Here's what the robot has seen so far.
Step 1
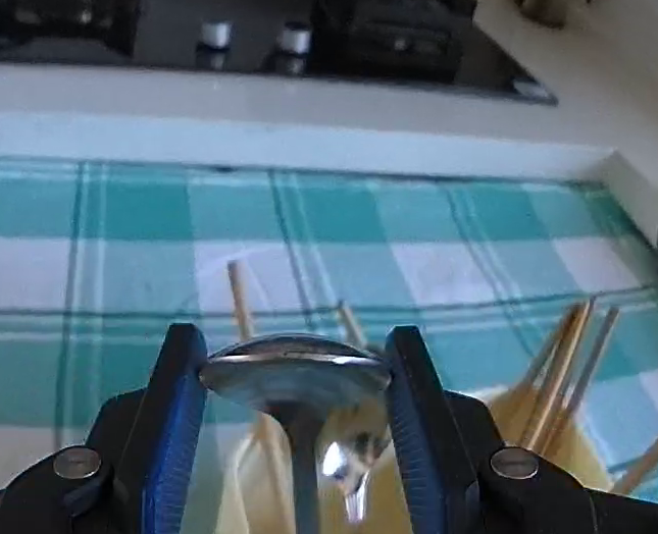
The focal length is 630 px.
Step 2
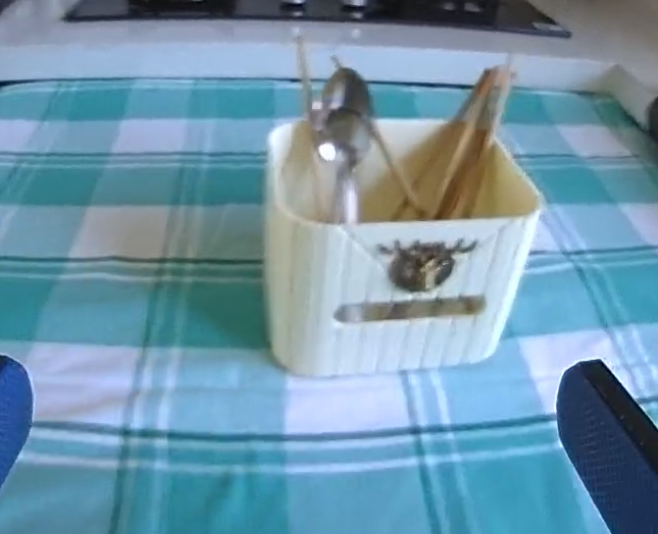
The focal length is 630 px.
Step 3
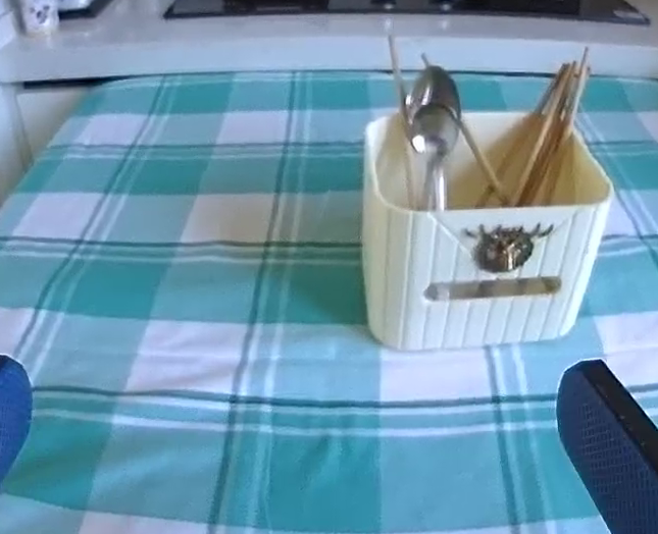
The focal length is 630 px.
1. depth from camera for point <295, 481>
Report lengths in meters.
0.372 m
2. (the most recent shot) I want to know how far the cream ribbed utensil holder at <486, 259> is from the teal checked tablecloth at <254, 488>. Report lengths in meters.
0.201 m
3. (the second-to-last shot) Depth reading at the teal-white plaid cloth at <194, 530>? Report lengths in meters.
0.317 m
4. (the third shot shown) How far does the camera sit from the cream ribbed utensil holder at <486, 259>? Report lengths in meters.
0.392 m
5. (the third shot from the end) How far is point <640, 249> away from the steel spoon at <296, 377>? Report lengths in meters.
0.620 m
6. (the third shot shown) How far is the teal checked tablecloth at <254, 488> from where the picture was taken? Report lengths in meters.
0.367 m
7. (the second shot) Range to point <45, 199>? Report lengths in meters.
0.542 m
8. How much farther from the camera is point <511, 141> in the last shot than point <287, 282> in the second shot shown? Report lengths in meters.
0.099 m
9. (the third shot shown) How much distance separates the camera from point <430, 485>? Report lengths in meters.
0.367 m
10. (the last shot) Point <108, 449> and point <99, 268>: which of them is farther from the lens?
Point <99, 268>
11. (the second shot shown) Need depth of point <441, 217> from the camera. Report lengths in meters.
0.427 m
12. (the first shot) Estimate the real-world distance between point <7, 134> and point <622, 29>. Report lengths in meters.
0.922 m
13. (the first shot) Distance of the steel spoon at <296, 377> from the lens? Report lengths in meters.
0.102 m
